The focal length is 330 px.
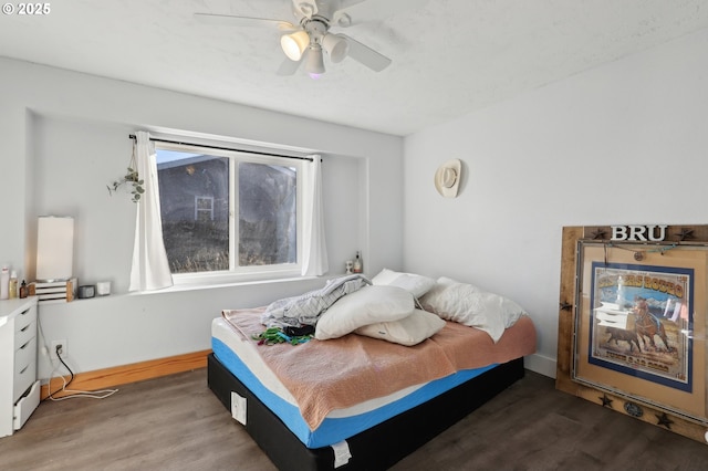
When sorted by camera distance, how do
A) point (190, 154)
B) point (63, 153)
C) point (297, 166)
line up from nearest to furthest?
1. point (63, 153)
2. point (190, 154)
3. point (297, 166)

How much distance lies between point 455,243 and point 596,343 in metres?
1.54

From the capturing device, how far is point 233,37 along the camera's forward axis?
2.07 meters

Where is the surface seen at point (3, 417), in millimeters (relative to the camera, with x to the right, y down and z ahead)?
(-2096, 1090, 1960)

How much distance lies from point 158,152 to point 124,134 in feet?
0.98

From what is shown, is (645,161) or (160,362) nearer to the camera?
(645,161)

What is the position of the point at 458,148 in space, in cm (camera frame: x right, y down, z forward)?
(113, -94, 355)

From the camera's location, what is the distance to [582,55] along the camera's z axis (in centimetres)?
233

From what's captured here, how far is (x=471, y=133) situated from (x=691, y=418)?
2717 mm

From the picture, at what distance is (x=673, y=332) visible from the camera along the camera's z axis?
209 cm

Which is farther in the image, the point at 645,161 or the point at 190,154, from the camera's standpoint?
the point at 190,154

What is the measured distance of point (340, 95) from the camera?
2959mm

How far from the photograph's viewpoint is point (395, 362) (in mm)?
1820

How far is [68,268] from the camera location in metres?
2.49

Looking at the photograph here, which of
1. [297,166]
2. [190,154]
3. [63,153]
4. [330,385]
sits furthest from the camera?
[297,166]

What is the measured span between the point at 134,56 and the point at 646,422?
426 cm

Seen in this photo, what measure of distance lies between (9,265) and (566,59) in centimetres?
427

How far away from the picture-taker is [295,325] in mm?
2256

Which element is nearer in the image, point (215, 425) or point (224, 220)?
point (215, 425)

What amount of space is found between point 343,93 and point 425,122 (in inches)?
47.2

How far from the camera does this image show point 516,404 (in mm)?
2365

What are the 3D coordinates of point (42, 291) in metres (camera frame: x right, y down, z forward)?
(-2.30, 0.41, 2.41)

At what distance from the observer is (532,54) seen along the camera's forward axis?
2.31 metres
